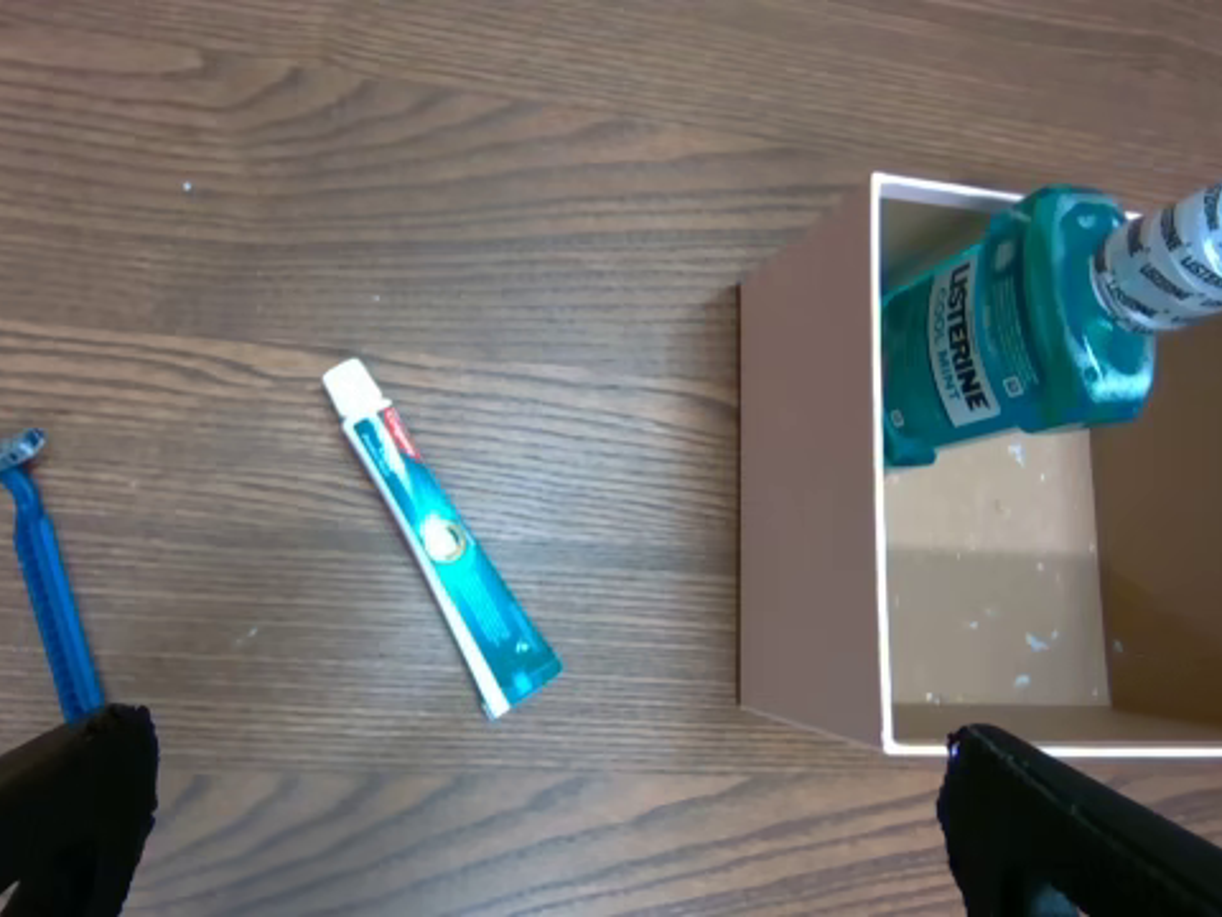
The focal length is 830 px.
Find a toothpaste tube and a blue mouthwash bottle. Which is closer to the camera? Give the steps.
Toothpaste tube: pixel (510, 658), depth ≈ 31.4 cm
Blue mouthwash bottle: pixel (1027, 327), depth ≈ 25.0 cm
Depths: 25.0 < 31.4
Closer: blue mouthwash bottle
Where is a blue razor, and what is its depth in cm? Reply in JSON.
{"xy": [1, 459], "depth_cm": 28.1}
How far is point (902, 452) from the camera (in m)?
0.331
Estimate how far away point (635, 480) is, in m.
0.345
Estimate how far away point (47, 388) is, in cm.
30.3
